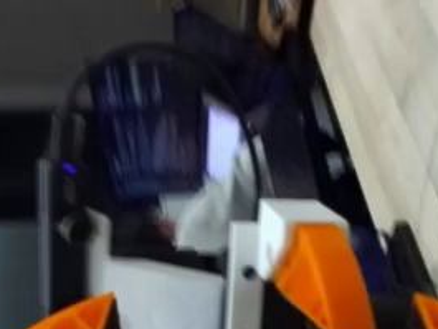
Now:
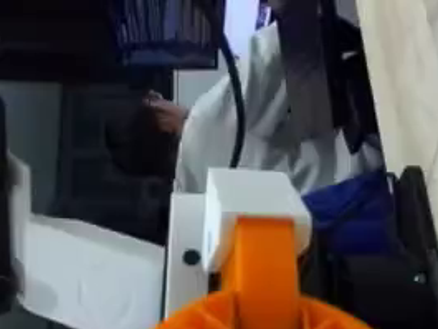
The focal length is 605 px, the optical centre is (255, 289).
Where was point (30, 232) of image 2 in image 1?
[108, 270]
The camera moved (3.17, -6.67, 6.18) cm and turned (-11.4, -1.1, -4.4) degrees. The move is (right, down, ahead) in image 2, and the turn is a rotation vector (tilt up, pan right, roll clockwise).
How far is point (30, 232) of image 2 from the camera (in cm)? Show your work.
Match in image 1: (108, 270)
Lens distortion: small
Without the rotation = (108, 270) rotated by (11.4, 1.1, 4.4) degrees = (123, 136)
Disparity in y = 136 - 232 = -96 px
Pixels from centre = 136 - 289 = -153 px
Depth = (focal length * move down - pixels from centre * move ahead) / disparity = (605 * (-6.67) - (-153) * 6.18) / (-96) = (-4035.35 - (-945.54)) / (-96) = -3089.81 / (-96) = 32.2 cm
